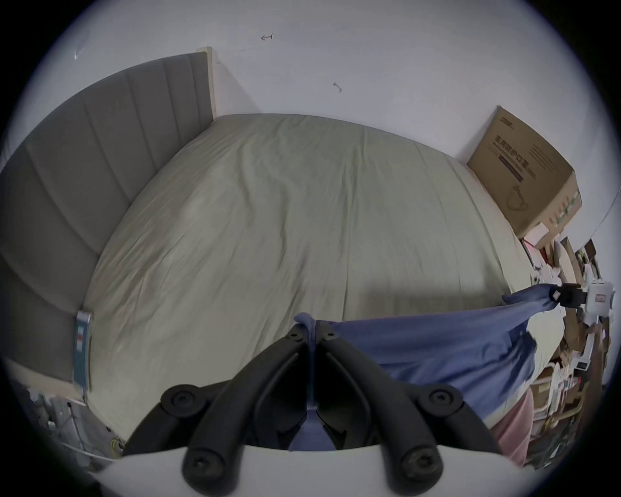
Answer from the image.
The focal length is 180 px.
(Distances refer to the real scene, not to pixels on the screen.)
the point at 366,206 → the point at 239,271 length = 29.4 centimetres
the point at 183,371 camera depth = 17.5 centimetres
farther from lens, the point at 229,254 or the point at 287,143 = The point at 287,143
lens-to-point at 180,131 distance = 45.4 centimetres
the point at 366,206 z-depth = 39.0 centimetres
